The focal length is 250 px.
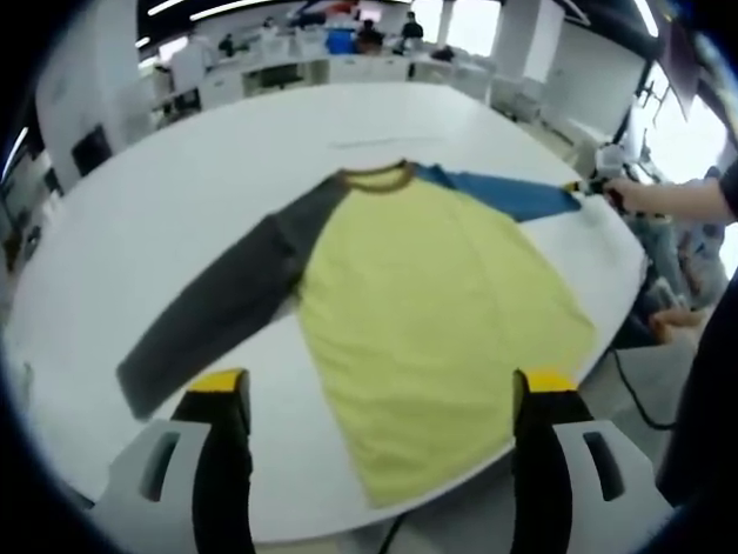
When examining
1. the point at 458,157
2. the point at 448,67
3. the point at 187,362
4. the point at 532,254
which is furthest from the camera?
the point at 448,67

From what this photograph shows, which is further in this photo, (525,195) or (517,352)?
(525,195)

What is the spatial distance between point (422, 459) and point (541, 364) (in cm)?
17.7

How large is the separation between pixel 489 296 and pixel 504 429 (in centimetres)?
16.1

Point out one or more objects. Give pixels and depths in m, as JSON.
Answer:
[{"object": "grey sleeve", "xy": [222, 311], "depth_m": 0.251}, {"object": "shirt", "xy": [428, 311], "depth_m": 0.269}, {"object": "blue sleeve", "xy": [509, 192], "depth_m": 0.416}]

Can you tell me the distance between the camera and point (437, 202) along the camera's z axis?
1.220ft

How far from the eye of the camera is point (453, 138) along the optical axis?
53.5cm

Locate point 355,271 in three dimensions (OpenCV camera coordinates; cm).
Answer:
(-1.6, -0.7, 29.2)

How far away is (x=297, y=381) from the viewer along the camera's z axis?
8.67 inches

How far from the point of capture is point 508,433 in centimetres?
19.2

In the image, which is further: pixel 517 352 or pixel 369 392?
pixel 517 352

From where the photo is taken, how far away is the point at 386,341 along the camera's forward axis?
24.7 cm

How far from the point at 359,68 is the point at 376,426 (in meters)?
2.53

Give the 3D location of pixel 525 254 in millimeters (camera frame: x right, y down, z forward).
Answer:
(238, -32, 325)

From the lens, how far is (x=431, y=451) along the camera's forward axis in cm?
18.6

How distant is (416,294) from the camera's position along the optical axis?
0.28 meters

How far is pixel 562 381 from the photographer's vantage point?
79 millimetres

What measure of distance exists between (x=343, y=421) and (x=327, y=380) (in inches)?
1.69
